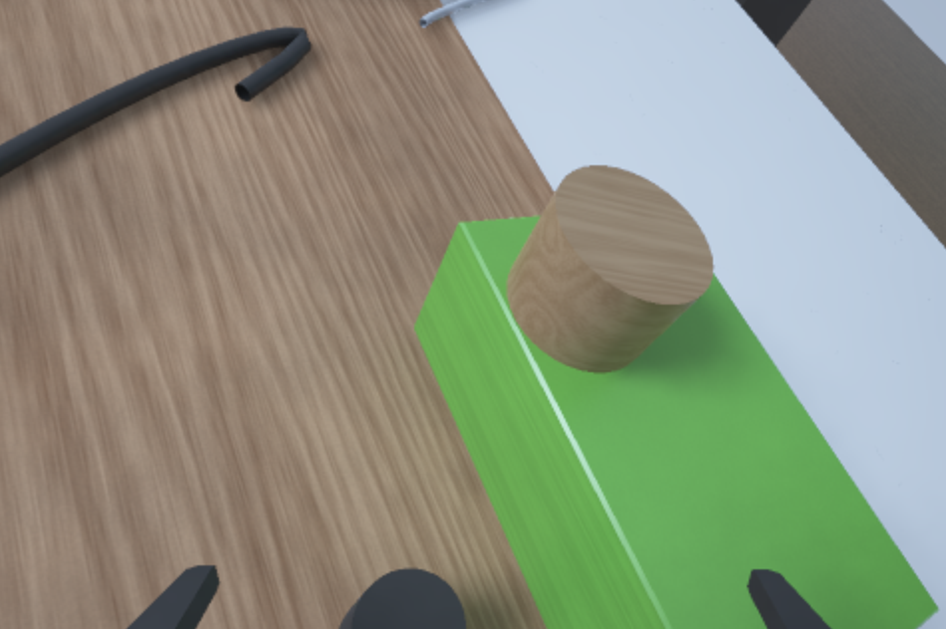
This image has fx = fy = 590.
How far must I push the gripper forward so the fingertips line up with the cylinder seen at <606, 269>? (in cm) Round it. 4 cm.
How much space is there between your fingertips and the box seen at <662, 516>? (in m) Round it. 0.05 m.
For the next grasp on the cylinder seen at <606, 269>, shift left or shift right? Right.
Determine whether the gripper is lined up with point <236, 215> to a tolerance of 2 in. No.
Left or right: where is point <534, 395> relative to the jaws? Right.
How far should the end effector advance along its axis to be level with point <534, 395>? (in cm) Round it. 5 cm.
